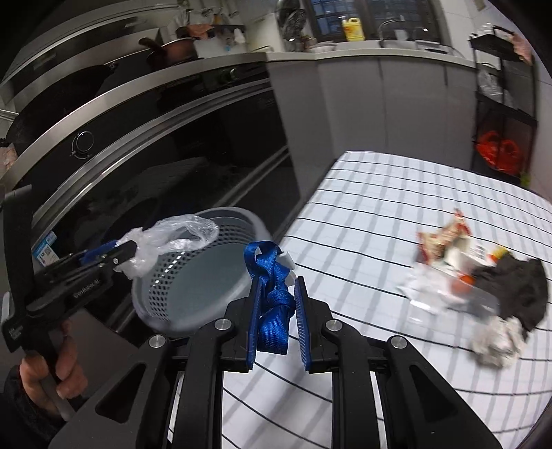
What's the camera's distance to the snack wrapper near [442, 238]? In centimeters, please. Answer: Close to 21.5 centimeters.
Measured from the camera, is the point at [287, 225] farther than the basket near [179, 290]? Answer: yes
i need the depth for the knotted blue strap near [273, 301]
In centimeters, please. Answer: Close to 11.5 centimeters.
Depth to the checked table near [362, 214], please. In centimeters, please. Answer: Estimated at 33.9 centimeters.
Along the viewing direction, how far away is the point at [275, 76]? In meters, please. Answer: It's roughly 0.666 meters from the lens.
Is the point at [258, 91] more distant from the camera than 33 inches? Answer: no
